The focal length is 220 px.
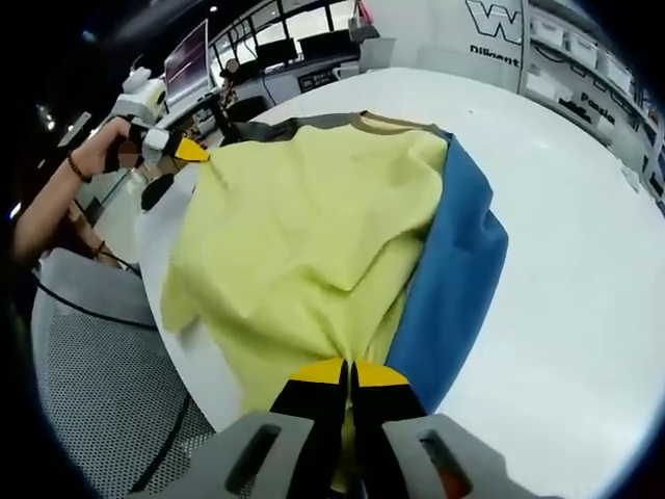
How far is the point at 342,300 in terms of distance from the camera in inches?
4.96

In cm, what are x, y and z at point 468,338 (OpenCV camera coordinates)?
(7.4, 4.7, 11.1)

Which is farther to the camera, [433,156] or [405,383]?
[433,156]

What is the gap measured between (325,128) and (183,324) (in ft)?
1.054

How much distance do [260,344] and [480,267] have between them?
15.2 cm

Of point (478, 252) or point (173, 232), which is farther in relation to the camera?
point (173, 232)

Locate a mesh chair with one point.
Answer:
(104, 385)

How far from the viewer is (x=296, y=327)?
0.113 meters

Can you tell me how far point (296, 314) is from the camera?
0.383 feet

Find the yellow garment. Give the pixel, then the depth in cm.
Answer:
(301, 217), 16.8 cm

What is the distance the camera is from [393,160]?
0.659ft

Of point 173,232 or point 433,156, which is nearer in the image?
point 433,156

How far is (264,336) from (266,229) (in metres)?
0.080

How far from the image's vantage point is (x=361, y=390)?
0.078 m

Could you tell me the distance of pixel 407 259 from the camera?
13.2 centimetres

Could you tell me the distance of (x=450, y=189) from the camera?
15.1 cm

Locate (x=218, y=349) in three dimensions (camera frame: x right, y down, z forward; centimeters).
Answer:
(-9.8, 7.0, 14.0)

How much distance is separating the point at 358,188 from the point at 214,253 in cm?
13.0

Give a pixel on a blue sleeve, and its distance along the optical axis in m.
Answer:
[456, 270], 0.126 m

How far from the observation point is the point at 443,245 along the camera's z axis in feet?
0.430
